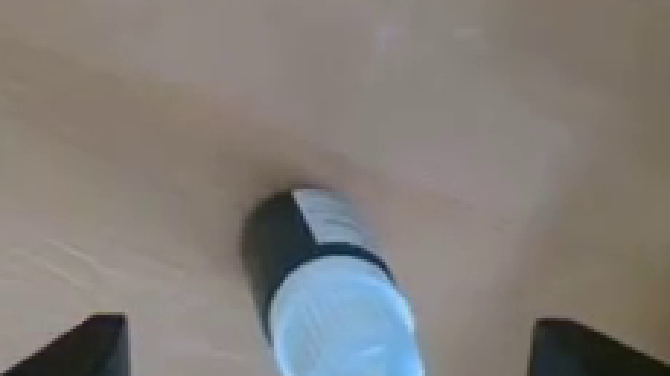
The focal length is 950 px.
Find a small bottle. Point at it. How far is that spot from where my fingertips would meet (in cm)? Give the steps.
Where the fingertips would meet: pixel (345, 360), depth ≈ 10.9 cm
Small bottle: pixel (330, 313), depth ≈ 11.5 cm
Ahead = object depth - fingertip depth = 11.5 - 10.9 = 0.6 cm
Right of the fingertips ≈ -0.1 cm
Down from the fingertips ≈ -0.5 cm
Total distance = √(ahead² + right² + down²) = √(0.6² + (-0.1)² + (-0.5)²) = 0.8 cm
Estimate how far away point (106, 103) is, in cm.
13.4
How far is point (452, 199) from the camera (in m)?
0.148
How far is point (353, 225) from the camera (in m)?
0.134
